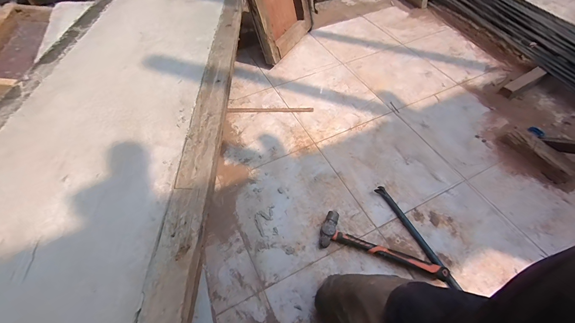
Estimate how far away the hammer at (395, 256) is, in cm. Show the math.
Edge pixels: (324, 219), (444, 280)
Actual size across the view ≈ 41.2 cm
Size in the image = √((444 - 324)² + (280 - 219)²) = 135 px
Focal length ≈ 260 px
Depth = focal length · actual size / size in the image = 260 · 41.2 / 135 = 79.3 cm
